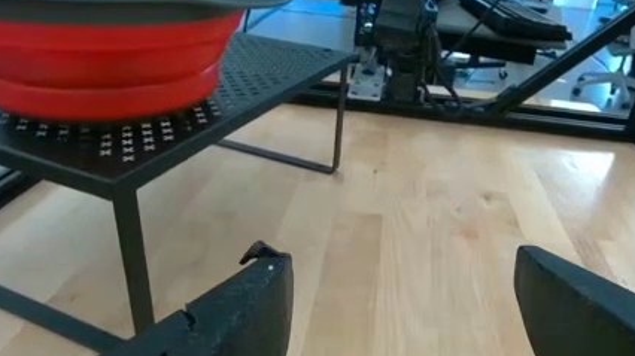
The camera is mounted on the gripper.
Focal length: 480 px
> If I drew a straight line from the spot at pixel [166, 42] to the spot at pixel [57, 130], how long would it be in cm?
8.9 centimetres
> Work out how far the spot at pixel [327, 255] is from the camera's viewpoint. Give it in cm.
42.4 centimetres
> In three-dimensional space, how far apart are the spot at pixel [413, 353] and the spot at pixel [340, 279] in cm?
9.1 centimetres
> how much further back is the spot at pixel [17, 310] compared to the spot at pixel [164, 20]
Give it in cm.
10.1 centimetres
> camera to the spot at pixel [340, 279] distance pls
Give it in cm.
39.6 centimetres
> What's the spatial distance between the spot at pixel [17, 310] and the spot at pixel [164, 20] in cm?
24.0 centimetres
